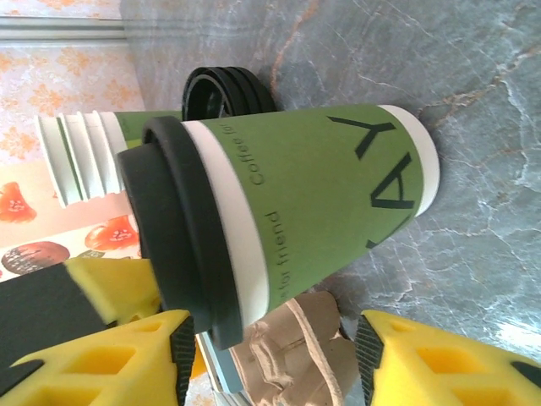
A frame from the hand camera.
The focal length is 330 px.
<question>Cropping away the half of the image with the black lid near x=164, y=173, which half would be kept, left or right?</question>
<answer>Right</answer>
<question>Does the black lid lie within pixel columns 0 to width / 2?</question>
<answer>Yes</answer>
